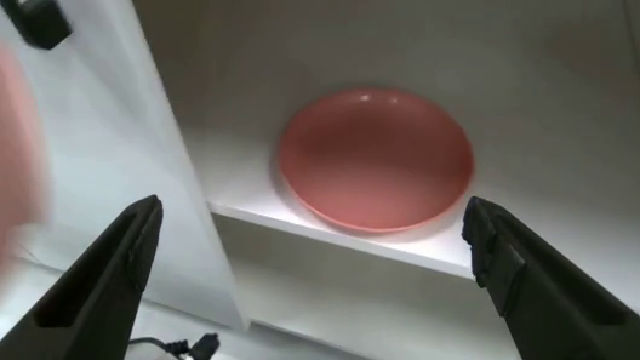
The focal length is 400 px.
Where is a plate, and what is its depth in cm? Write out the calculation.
Pixel: (373, 158)
Edges: (275, 161), (474, 161)
Span in the image = 474 - 275 = 199 px
Real span ≈ 16.0 cm
Distance from the camera = focal length * real span / span in the image = 400 * 16.0 / 199 = 32.2 cm
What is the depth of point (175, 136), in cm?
27.5
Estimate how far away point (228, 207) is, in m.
0.337
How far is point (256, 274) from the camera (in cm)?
60.2
